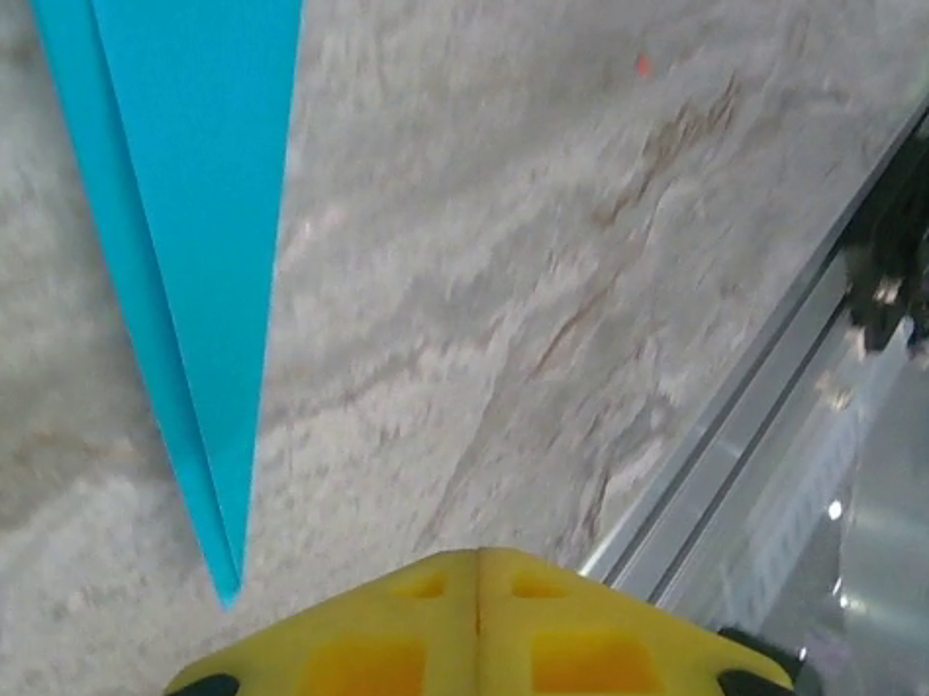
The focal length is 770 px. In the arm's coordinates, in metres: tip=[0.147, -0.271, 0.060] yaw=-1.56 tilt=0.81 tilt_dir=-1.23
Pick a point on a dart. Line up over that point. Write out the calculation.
Dart: pixel (187, 126)
Going straight down, the gripper lands at: (254, 466)
Gap right in the image ≈ -0.009 m
Gap up in the image ≈ 0.056 m
Image right, in the arm's axes = (cos(yaw), sin(yaw)) = (cos(-1.56), sin(-1.56)) = (0.011, -1.000)
Image up, in the arm's axes = (-sin(yaw), cos(yaw)) = (1.000, 0.011)
Move = gap right · image right + gap up · image up = -0.009 · (0.011, -1.000) + 0.056 · (1.000, 0.011) = (0.056, 0.010) m
Target = tip + move = (0.147, -0.271) + (0.056, 0.010) = (0.203, -0.261) m
Distance to move = √(0.056² + 0.010²) = 0.057 m
Lined up already (within 0.02 m)? 0.057 ≥ 0.02, so no
